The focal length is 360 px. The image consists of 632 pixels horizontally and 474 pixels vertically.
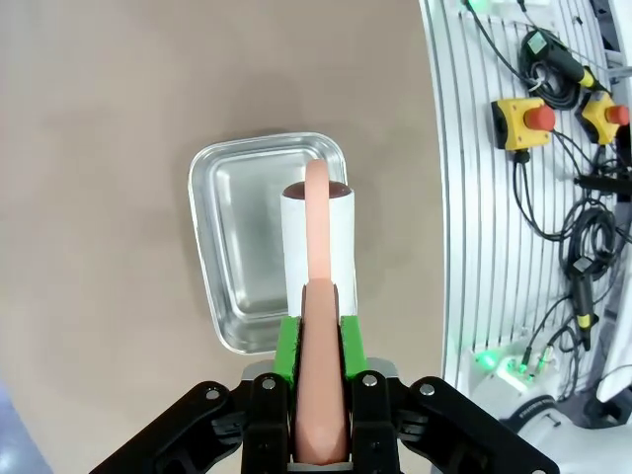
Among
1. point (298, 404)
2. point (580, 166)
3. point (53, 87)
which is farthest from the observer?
point (580, 166)

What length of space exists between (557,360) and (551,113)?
0.526 m

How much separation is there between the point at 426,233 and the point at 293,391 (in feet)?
0.968

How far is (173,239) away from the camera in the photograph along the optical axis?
332 millimetres

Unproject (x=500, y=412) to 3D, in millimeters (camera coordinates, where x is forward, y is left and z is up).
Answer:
(529, -330, -302)

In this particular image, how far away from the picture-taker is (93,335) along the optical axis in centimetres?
33.8

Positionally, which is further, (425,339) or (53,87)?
(425,339)

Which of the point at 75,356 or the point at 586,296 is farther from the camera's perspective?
the point at 586,296

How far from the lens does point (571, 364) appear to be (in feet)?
2.115

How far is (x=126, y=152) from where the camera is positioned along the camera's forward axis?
0.306 m

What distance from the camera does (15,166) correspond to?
284 mm

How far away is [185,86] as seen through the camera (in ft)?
0.989

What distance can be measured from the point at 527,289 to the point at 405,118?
451mm

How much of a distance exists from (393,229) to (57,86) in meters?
0.385

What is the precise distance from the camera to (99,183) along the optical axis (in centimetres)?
30.7

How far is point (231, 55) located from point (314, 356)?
0.293 m

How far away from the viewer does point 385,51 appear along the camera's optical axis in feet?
1.055

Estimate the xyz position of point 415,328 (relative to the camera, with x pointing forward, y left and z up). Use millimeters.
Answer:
(395, -116, -99)

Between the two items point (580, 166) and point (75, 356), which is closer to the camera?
point (75, 356)

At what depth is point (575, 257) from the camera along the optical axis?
22.94 inches

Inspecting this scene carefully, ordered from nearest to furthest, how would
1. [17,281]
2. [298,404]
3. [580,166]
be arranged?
[298,404]
[17,281]
[580,166]

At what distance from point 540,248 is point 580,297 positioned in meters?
0.149

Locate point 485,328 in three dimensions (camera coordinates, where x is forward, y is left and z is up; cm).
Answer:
(58.8, -30.9, -15.6)
